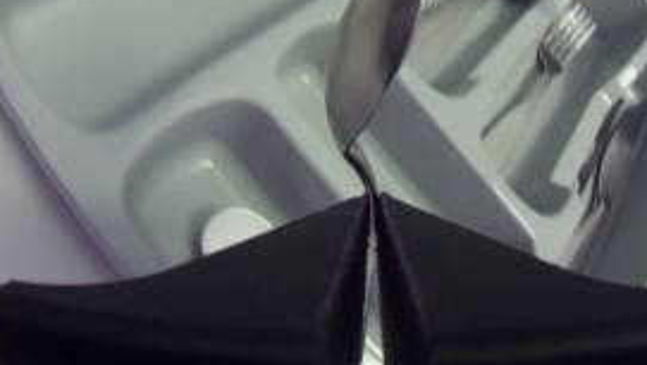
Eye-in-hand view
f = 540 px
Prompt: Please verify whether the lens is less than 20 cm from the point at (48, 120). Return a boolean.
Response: True

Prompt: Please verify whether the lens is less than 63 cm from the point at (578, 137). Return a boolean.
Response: True

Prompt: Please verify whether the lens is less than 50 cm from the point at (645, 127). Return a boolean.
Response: True

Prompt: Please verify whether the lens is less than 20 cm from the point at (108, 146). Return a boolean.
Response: True

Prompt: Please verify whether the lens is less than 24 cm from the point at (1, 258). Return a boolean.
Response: True

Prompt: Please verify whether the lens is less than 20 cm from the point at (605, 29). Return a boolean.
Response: False

